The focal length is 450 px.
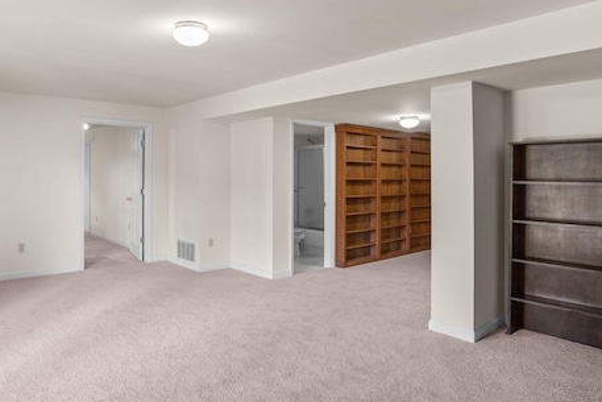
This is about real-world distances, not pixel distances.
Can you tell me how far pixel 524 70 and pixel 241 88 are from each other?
2922 millimetres

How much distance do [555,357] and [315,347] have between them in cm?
165

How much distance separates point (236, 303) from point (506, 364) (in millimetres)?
2378

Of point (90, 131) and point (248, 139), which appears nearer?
point (248, 139)

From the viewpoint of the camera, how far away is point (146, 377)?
279 centimetres

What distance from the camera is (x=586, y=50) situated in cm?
271

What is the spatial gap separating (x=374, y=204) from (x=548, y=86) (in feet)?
10.9

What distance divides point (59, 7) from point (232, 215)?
3.84 meters

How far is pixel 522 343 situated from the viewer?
3543 millimetres

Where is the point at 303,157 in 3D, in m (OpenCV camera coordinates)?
(0.04, -0.87, 8.92)

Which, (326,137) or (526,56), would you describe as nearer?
(526,56)

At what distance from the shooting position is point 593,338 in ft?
11.5

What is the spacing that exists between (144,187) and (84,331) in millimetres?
3078

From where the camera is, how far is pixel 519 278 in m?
3.92

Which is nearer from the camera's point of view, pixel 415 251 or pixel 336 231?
pixel 336 231

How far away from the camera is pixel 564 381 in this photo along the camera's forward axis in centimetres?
291

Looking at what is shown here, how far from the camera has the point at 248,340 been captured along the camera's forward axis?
136 inches

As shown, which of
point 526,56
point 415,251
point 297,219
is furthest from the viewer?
point 297,219

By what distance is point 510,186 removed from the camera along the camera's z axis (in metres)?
3.73

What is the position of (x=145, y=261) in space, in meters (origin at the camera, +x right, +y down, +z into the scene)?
(-2.21, 0.85, 6.29)

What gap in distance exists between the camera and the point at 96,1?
250 cm

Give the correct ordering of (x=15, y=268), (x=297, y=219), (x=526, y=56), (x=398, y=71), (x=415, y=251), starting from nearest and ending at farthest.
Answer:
(x=526, y=56)
(x=398, y=71)
(x=15, y=268)
(x=415, y=251)
(x=297, y=219)

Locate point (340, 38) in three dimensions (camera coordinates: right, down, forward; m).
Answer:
(0.28, -1.19, 3.26)
